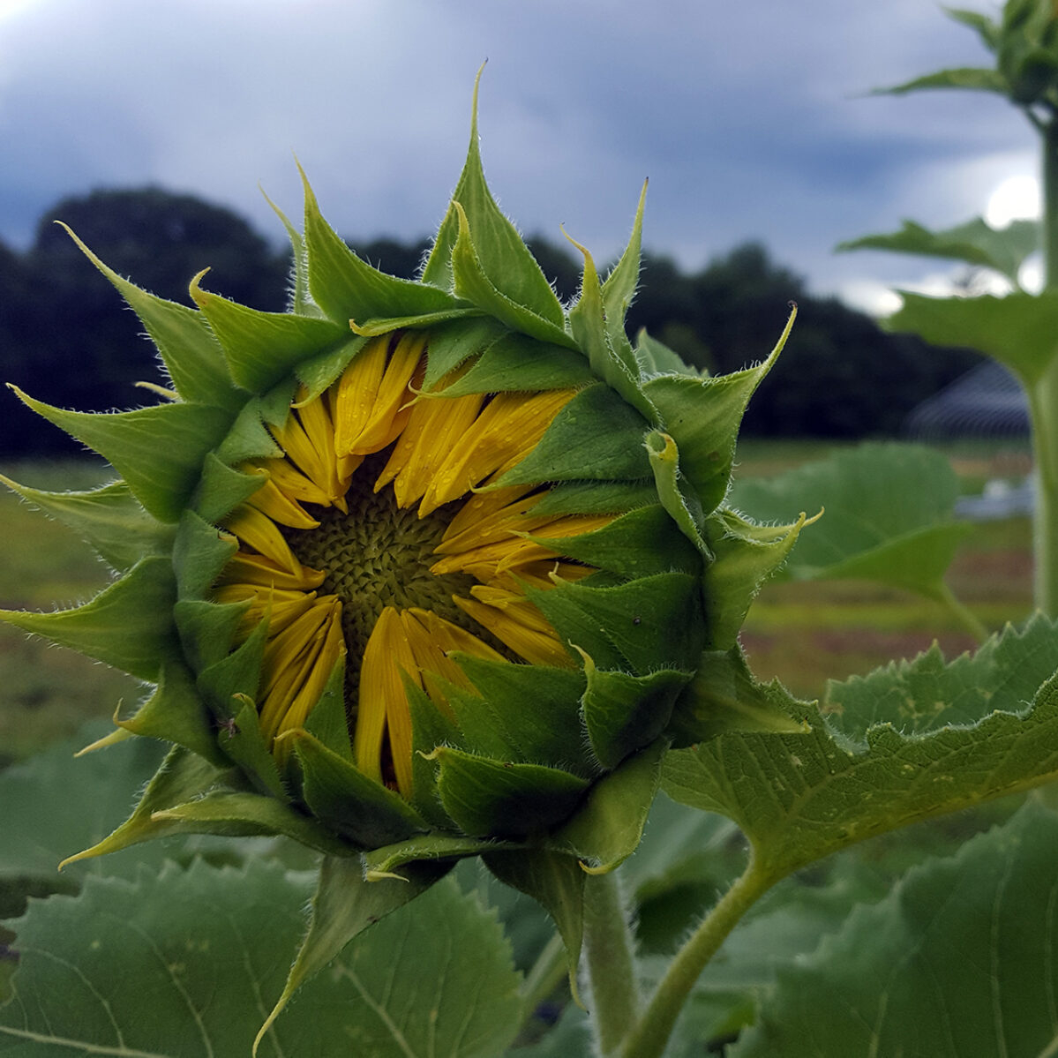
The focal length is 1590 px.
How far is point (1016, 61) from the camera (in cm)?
44.8
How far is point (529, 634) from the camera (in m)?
0.254
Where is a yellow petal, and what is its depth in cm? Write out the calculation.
Location: (517, 634)
Edge pixels: (455, 598), (572, 665)
Size in pixels = sqrt((572 - 455)^2 + (665 - 598)^2) = 135 px
True size: about 2.2 cm
Distance from the camera = focal length * true size / size in pixels = 1590 * 2.2 / 135 = 25.9 cm
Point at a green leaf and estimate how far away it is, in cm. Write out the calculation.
Location: (490, 243)
Edge pixels: (477, 73), (559, 329)
Size in pixels = sqrt((559 - 477)^2 + (329 - 73)^2) = 269 px
True size: about 4.6 cm
Distance from the camera = focal length * true size / size in pixels = 1590 * 4.6 / 269 = 27.2 cm
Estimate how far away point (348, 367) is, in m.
0.270
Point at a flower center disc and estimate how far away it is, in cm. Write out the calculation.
Location: (378, 559)
Edge pixels: (328, 508), (478, 633)
Size in pixels = sqrt((478 - 328)^2 + (633 - 508)^2) = 195 px
True size: about 3.2 cm
Distance from the camera = focal length * true size / size in pixels = 1590 * 3.2 / 195 = 26.1 cm
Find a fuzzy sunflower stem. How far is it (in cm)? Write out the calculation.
Location: (610, 961)
Edge pixels: (601, 874), (614, 1052)
Size in pixels = sqrt((614 - 601)^2 + (1052 - 874)^2) = 178 px
True size: about 3.3 cm
Distance from the camera = focal length * true size / size in pixels = 1590 * 3.3 / 178 = 29.5 cm
